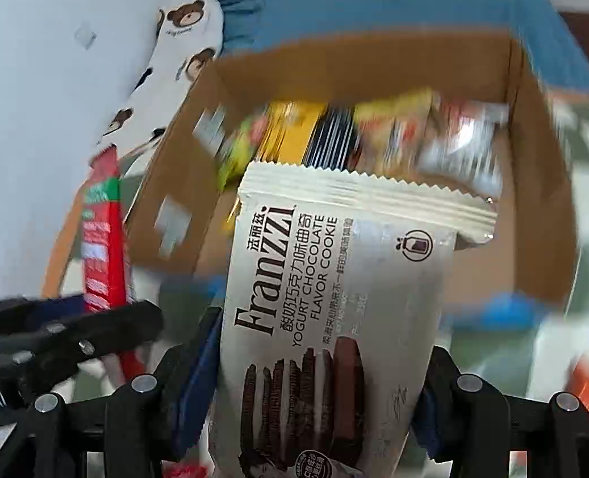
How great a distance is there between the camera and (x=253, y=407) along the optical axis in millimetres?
90

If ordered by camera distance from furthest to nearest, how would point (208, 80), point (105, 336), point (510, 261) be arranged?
point (208, 80) → point (510, 261) → point (105, 336)

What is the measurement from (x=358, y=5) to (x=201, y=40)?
0.687 meters

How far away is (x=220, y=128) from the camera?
42.5 centimetres

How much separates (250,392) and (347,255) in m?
0.047

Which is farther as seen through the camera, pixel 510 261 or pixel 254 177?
pixel 510 261

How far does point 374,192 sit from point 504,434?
0.065m

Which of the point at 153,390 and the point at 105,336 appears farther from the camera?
the point at 105,336

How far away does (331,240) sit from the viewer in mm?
88

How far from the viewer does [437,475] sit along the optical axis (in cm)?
20.0

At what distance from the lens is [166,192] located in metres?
0.359

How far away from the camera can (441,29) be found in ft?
0.883

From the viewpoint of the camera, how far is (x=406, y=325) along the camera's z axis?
0.080 m

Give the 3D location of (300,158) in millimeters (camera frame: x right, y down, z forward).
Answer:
(6, -84, 361)

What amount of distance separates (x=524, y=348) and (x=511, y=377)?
0.095ft

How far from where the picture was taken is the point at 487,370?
0.858 feet

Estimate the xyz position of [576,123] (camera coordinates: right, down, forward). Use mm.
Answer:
(346, -139, 308)

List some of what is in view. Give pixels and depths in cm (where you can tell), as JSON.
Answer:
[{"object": "box", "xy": [541, 192], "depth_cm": 22.0}, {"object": "red packet", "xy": [104, 231]}, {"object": "white Franzzi cookie packet", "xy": [337, 294], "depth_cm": 8.6}]
